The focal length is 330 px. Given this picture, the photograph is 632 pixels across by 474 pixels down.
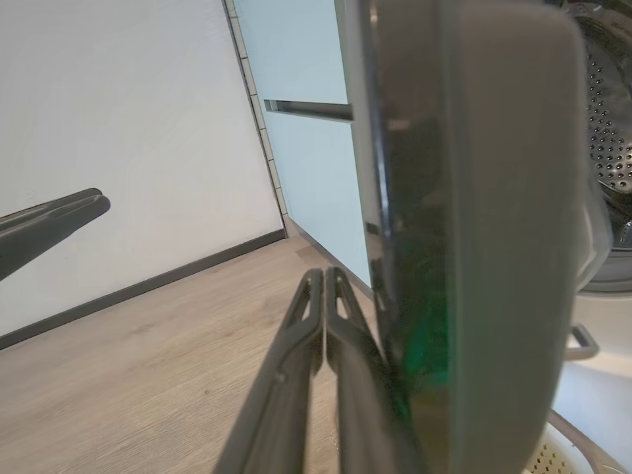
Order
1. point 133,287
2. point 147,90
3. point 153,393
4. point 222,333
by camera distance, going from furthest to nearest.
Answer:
point 133,287 > point 147,90 > point 222,333 > point 153,393

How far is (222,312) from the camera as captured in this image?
927 millimetres

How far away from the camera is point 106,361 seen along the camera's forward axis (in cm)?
82.3

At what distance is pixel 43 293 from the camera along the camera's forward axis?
41.13 inches

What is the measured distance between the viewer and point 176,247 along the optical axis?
3.860 ft

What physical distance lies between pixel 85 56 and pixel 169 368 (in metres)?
0.878

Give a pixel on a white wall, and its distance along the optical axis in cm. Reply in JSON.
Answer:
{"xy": [72, 99], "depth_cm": 90.5}

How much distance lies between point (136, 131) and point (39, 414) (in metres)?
0.784

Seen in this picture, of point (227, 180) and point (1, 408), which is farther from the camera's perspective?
point (227, 180)

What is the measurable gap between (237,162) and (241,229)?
0.256 metres

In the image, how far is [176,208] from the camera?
1.128m

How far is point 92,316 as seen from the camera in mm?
1000

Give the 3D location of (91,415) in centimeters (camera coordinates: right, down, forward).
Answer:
(-48.1, 38.2, 68.0)

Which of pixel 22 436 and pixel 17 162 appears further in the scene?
pixel 17 162

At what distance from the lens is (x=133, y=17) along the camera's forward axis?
0.889m

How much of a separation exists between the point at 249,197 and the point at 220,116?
0.299 meters

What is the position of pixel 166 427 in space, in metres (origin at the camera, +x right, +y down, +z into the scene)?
(-0.295, 0.377, 0.632)

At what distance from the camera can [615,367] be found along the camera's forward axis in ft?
0.880
